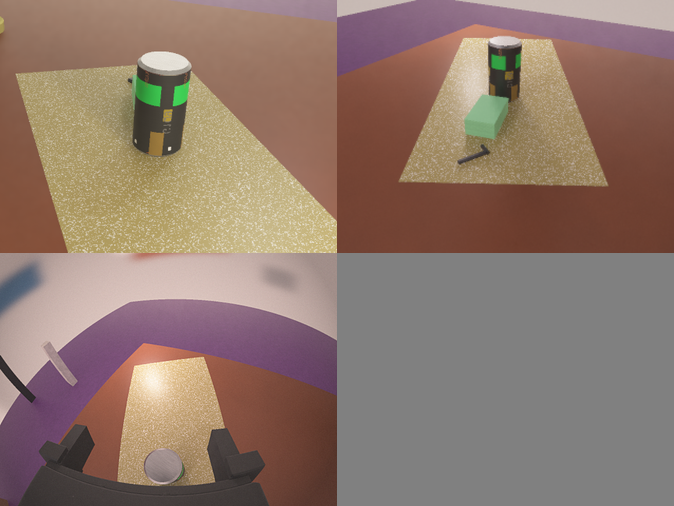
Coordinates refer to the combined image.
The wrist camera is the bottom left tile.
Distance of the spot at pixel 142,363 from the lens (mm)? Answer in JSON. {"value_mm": 569}
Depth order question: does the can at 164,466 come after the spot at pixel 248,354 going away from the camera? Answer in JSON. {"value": false}
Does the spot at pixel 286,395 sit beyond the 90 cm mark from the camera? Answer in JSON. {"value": false}
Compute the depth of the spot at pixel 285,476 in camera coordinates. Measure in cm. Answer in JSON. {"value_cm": 19.1}
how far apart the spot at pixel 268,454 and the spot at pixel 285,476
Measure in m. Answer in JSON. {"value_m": 0.090}
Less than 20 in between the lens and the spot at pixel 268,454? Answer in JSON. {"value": true}
